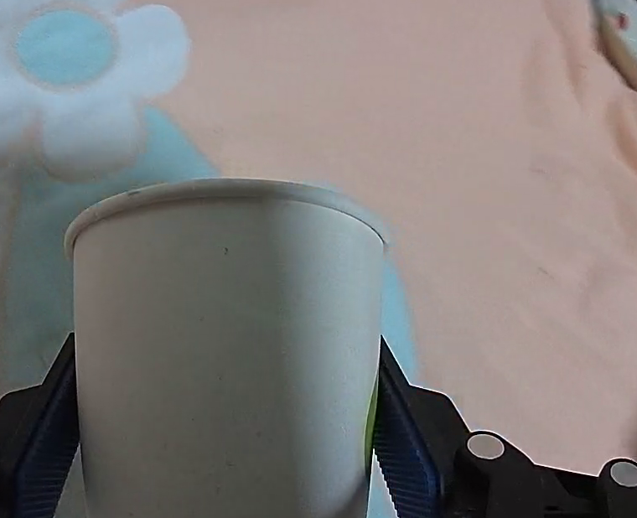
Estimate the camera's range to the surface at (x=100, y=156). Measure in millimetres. 172 mm.
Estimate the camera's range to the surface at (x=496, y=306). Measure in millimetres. 195 mm.
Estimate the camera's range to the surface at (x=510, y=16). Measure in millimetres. 245 mm.
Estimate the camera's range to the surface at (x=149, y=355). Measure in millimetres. 80 mm.
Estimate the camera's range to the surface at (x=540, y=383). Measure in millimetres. 185 mm.
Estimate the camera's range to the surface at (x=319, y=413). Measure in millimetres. 85 mm.
